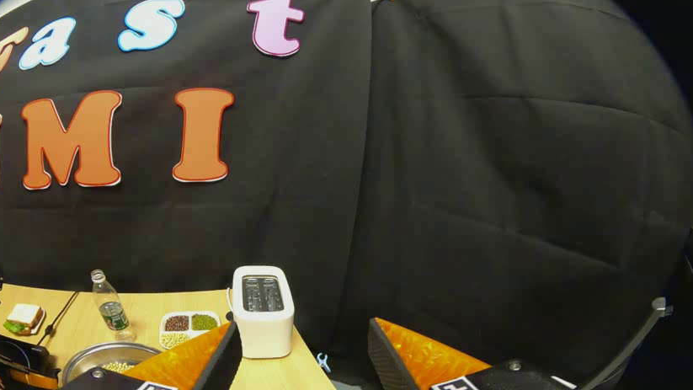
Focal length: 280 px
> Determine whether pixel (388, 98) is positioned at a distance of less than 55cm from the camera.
nope
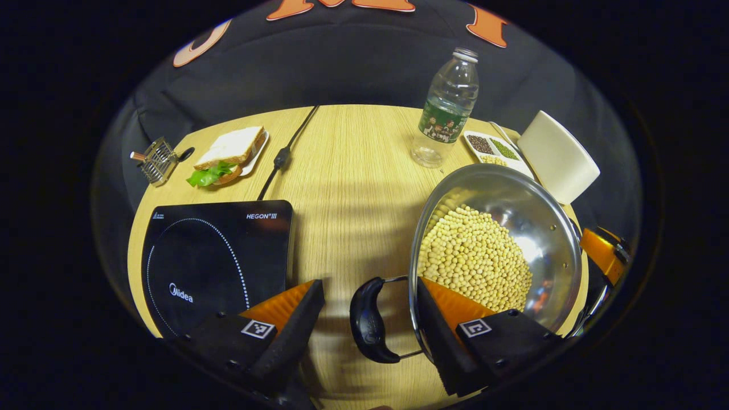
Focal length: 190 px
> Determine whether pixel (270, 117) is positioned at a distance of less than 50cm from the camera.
yep
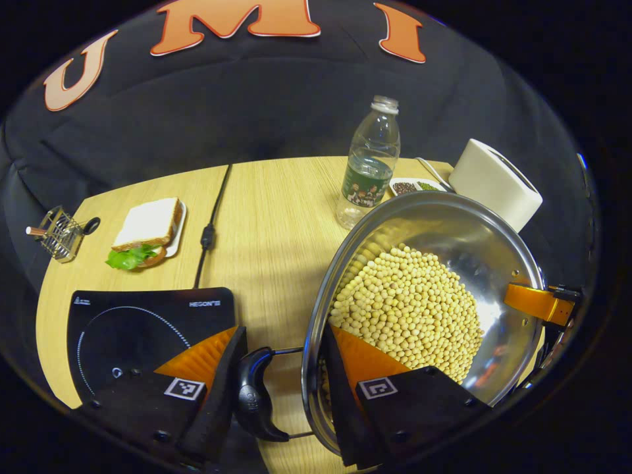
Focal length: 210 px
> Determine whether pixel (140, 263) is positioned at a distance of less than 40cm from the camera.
yep
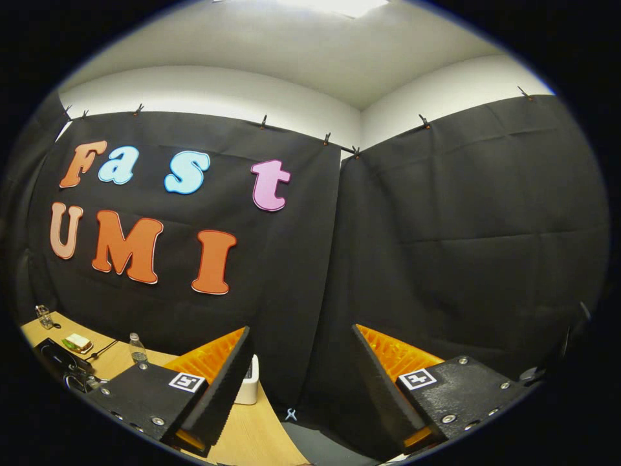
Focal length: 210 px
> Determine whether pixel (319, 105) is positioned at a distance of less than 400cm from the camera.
yep
